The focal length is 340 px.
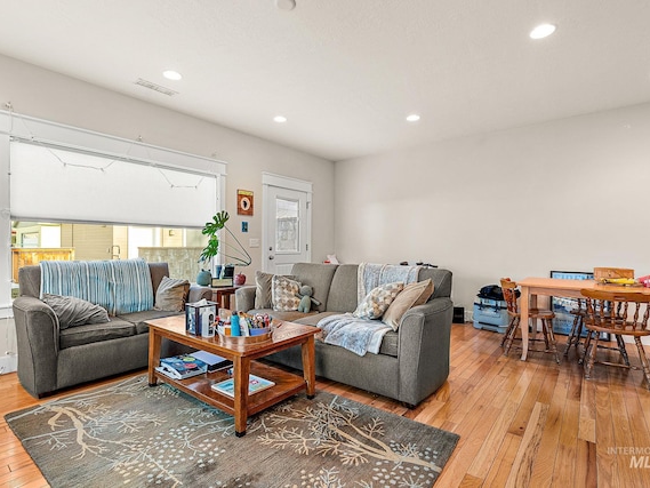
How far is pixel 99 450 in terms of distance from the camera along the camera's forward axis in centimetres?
183

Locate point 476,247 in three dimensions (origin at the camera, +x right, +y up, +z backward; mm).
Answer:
(2243, -50, -5098)

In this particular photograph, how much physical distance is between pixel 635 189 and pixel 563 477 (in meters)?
3.84

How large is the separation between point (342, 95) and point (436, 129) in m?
1.81

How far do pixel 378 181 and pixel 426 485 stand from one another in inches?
200

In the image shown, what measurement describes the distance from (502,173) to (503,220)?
664mm

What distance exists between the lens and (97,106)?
3511 millimetres

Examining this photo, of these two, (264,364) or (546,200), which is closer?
(264,364)

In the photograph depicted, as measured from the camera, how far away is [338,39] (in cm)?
268

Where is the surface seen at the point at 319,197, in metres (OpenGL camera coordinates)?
(-0.11, 0.86, -6.33)

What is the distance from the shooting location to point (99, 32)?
261cm

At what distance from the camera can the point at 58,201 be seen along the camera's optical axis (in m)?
3.29

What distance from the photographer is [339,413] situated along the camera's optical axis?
2.24 meters

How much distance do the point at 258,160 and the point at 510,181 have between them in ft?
11.9

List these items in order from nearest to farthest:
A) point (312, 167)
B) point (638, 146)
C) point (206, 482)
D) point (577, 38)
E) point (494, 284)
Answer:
1. point (206, 482)
2. point (577, 38)
3. point (638, 146)
4. point (494, 284)
5. point (312, 167)

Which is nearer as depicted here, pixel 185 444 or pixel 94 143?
pixel 185 444

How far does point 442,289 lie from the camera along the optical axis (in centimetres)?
289

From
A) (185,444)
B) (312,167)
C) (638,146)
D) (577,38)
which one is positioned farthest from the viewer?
(312,167)

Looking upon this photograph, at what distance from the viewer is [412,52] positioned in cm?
284

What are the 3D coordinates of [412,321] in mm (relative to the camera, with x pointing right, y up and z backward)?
(590, -521, -2316)

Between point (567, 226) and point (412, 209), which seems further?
point (412, 209)

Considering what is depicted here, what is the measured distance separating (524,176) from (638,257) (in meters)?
1.57

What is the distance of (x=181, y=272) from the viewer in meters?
4.45
